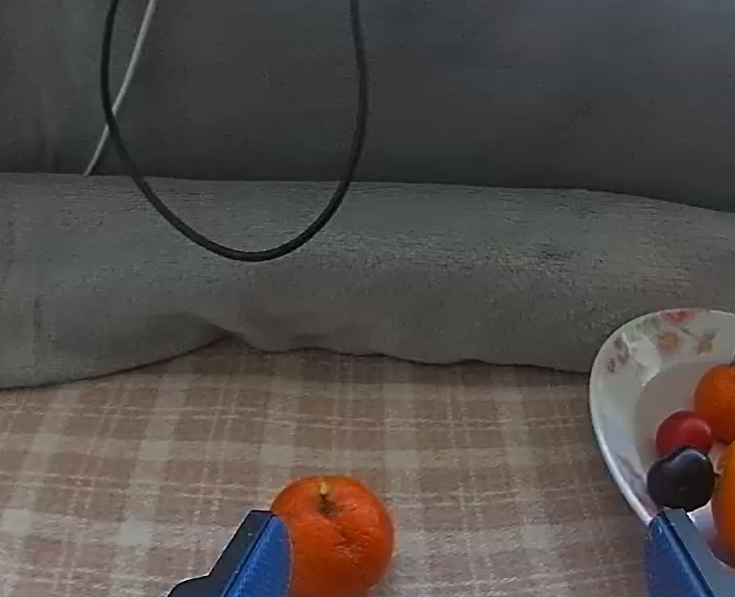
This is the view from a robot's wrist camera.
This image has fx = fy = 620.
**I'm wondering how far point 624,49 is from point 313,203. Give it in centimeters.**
15.4 cm

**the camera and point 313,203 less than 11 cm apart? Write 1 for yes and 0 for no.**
0

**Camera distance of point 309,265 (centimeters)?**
24.2 cm

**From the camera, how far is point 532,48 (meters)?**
0.246 m

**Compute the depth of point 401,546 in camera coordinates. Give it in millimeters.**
203 mm

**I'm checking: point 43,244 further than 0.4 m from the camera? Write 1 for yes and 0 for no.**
0

